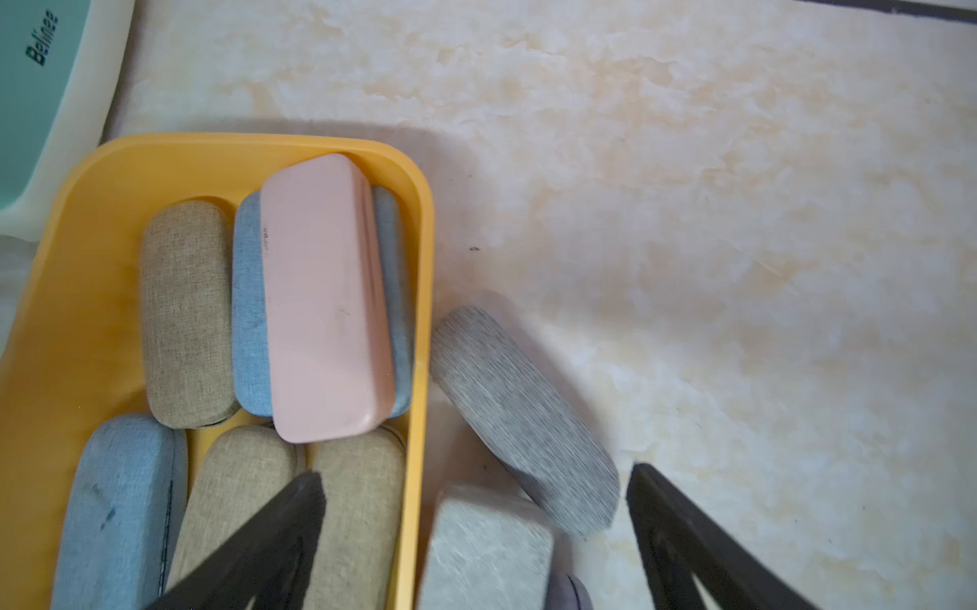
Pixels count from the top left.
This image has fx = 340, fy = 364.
<question>Gripper pointing at the pink case at [331, 361] with under 4 centimeters of offset from its axis?</question>
<answer>no</answer>
<question>Gripper pointing at the grey woven oval case at [513, 409] with under 4 centimeters of offset from its axis?</question>
<answer>no</answer>
<question>In the approach direction, what's the distance between the fingertips and the grey woven oval case at [513, 409]? Round it.</question>
<answer>approx. 11 centimeters</answer>
<question>How far is the pink case at [331, 361] in front of your fingers, counting only the direction they point? Round it.</question>
<answer>approx. 10 centimeters</answer>
<question>need to line the fingers up with the yellow tray at [73, 382], which way, left or right?</question>
<answer>left</answer>
<question>From the fingertips, how far forward (along the gripper axis) is the yellow tray at [73, 382]? Round it.</question>
<answer>approx. 12 centimeters</answer>
